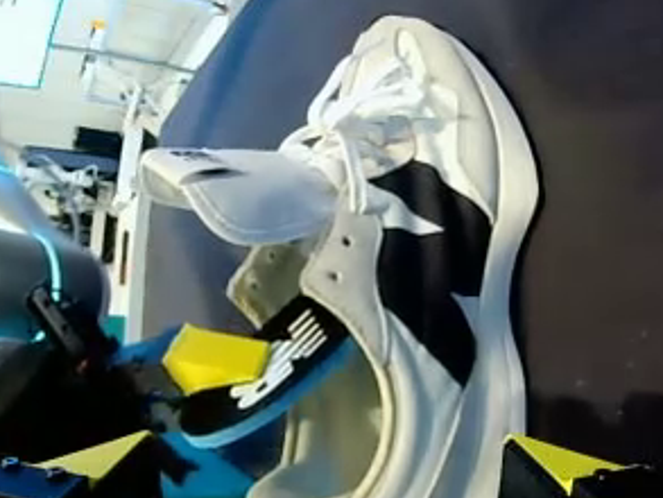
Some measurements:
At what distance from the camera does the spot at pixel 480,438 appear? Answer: 195 millimetres
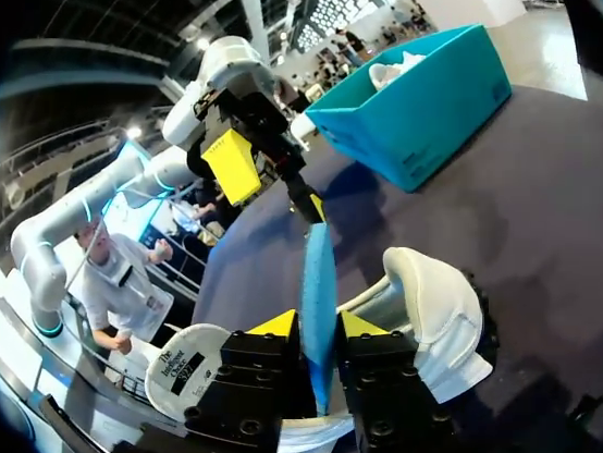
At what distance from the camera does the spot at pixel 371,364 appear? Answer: 69 millimetres
